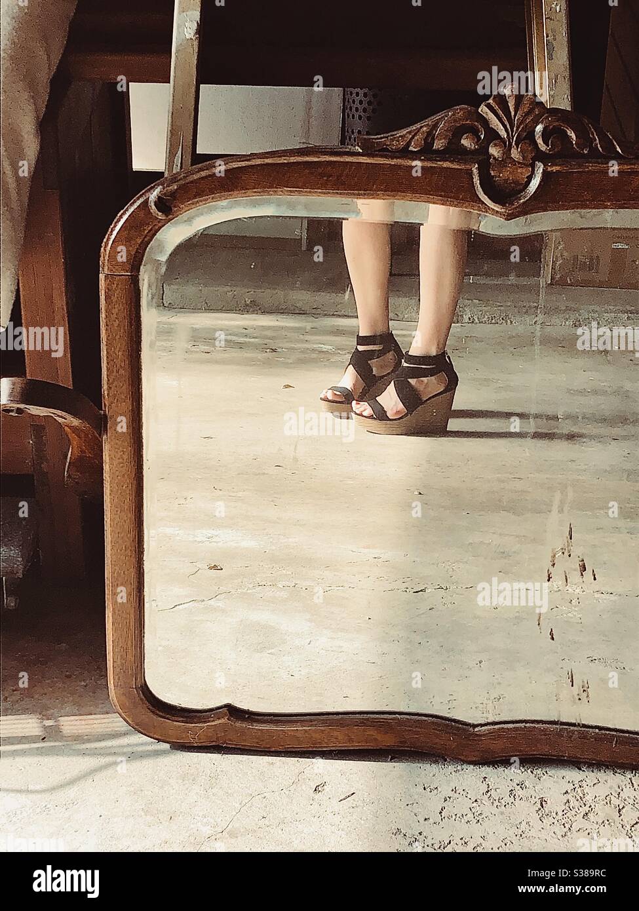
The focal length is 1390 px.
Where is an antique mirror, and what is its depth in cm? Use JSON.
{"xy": [352, 514], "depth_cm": 160.8}
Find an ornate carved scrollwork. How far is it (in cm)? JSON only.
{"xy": [503, 141], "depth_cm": 147.0}
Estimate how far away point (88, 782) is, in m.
1.61
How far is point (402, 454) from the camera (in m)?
1.59
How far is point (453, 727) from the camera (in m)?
1.64
